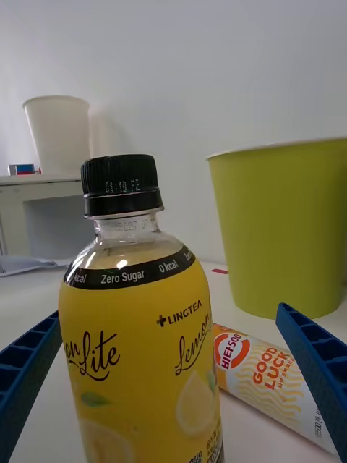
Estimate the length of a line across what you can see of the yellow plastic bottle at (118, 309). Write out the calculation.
True size ≈ 5.9 cm
Edge pixels: (59, 315), (210, 301)
Size in pixels = √((210 - 59)² + (315 - 301)²) = 152 px
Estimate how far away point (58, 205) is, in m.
1.150
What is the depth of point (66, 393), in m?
0.288
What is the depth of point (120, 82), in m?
0.798
